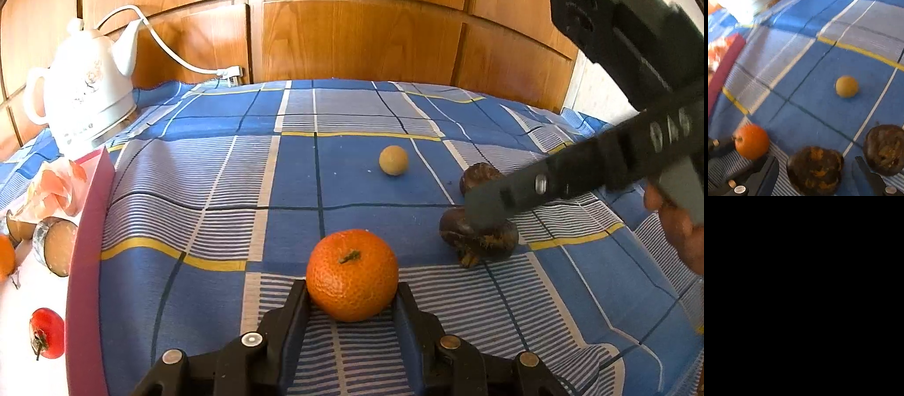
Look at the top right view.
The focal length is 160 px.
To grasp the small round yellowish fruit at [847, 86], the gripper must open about 26 mm.
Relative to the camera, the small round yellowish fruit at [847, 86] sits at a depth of 157 mm.
